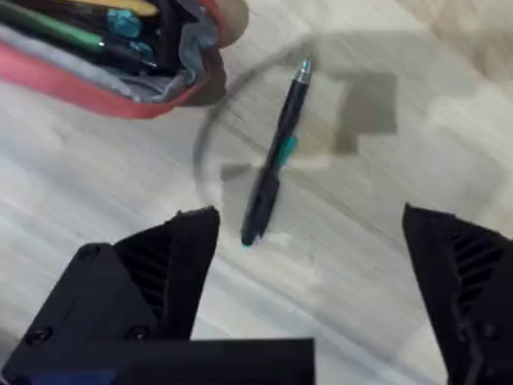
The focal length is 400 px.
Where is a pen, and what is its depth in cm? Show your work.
Position in the image: (263, 198)
Edges: (246, 247), (310, 58)
Size in the image = √((310 − 246)² + (247 − 58)²) = 200 px
Physical size ≈ 14.4 cm
Distance = focal length × physical size / size in the image = 400 × 14.4 / 200 = 28.8 cm
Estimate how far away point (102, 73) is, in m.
0.20
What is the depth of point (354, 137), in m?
0.29
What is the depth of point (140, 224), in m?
0.31
